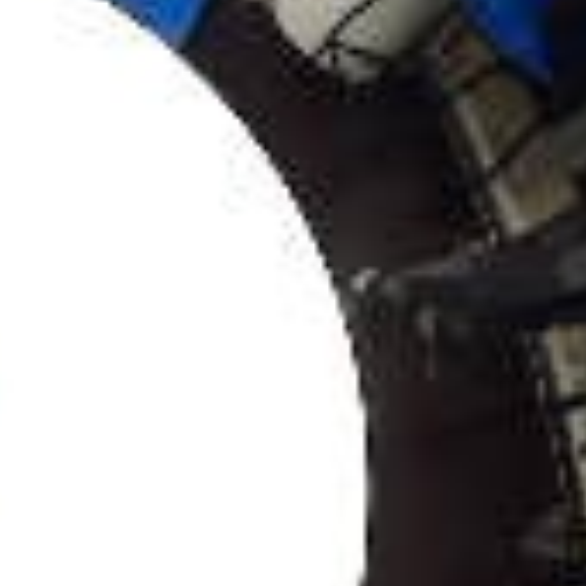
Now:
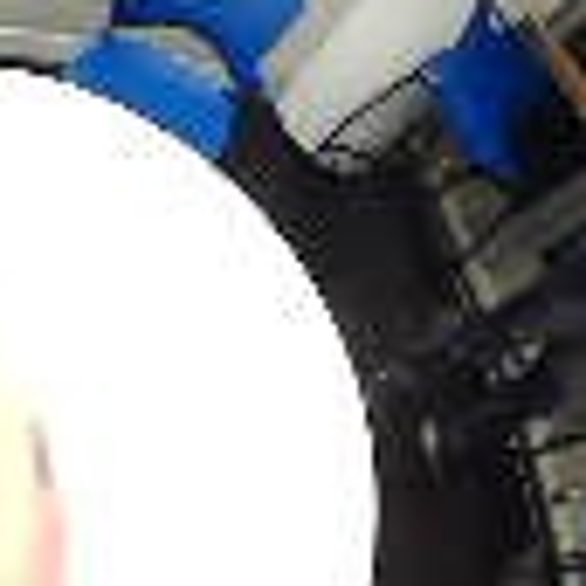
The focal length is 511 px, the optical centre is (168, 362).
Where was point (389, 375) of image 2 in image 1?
[395, 312]
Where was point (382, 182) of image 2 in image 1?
[393, 89]
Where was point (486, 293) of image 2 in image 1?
[511, 219]
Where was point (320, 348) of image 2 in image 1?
[291, 267]
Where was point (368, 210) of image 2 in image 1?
[377, 119]
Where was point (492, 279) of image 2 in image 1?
[519, 204]
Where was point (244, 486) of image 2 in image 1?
[150, 490]
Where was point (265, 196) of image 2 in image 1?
[256, 103]
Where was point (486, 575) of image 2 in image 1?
[500, 544]
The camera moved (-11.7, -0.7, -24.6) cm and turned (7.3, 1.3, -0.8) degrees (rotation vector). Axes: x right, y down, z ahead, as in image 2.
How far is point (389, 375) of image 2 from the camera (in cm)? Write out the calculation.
Same point in image 1: (395, 312)
Lens distortion: too large to triangulate
Depth by eye ~ 186.4 cm
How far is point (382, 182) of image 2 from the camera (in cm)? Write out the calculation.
Same point in image 1: (393, 89)
Lens distortion: too large to triangulate
Depth by eye ~ 255.5 cm
